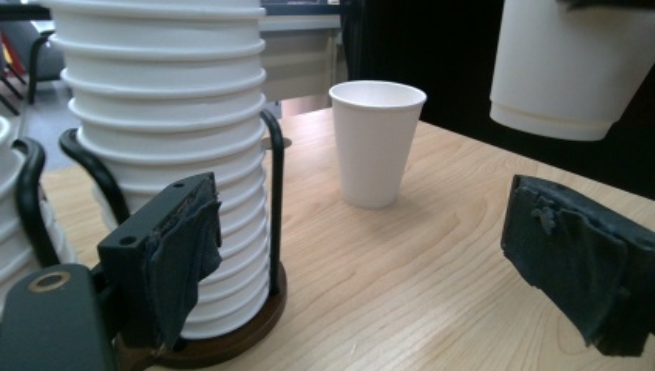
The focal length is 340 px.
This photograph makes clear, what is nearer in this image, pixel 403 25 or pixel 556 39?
pixel 556 39

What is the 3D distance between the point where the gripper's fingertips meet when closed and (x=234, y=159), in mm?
70

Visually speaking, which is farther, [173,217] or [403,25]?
[403,25]

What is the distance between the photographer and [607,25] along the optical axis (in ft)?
0.518

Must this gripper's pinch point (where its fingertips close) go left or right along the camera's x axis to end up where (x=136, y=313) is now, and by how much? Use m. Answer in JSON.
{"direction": "left", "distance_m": 0.048}

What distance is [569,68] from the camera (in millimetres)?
172

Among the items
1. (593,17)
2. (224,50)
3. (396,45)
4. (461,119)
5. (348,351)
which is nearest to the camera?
(224,50)

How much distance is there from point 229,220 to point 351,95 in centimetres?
21.7

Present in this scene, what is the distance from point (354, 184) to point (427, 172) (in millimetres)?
127

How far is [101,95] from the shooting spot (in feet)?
0.409

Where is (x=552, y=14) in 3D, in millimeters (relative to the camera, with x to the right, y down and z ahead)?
(112, -85, 166)

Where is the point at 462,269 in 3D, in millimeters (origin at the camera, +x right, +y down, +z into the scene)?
(108, 67, 266)

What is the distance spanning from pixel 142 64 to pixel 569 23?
19.4cm

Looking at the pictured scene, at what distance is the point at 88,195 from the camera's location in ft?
1.151

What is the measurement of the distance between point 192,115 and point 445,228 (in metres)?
0.253

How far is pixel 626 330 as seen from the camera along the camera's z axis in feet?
0.216

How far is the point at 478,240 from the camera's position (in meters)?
0.298

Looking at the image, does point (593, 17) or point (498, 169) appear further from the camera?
point (498, 169)

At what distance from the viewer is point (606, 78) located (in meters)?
0.169

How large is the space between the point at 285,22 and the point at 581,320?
175.8 cm

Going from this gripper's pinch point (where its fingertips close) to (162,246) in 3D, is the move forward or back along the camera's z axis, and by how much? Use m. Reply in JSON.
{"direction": "back", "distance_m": 0.044}

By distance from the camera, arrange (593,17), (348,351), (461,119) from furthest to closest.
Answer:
1. (461,119)
2. (348,351)
3. (593,17)

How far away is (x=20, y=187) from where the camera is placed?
0.122 meters

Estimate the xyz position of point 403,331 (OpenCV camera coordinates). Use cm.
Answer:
(4.9, 9.4, 21.6)

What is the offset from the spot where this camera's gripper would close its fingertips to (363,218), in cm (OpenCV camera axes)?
(2.6, 2.4, 21.1)

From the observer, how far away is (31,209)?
0.121 m

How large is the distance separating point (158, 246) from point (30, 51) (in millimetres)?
3620
